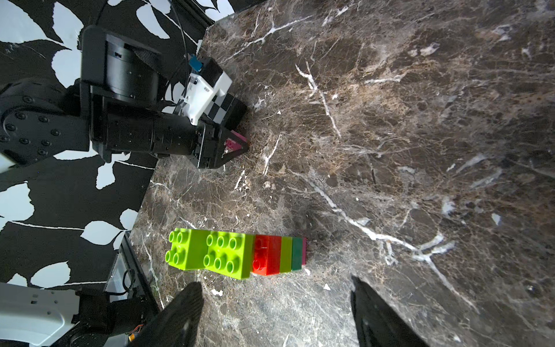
If a depth cutoff kept only the closer of the loose pink brick at [234, 143] and the green building block at [240, 255], would the loose pink brick at [234, 143] be kept?
no

Would a camera move just long enough to touch the loose pink brick at [234, 143] be too short to touch the green building block at [240, 255]?
no

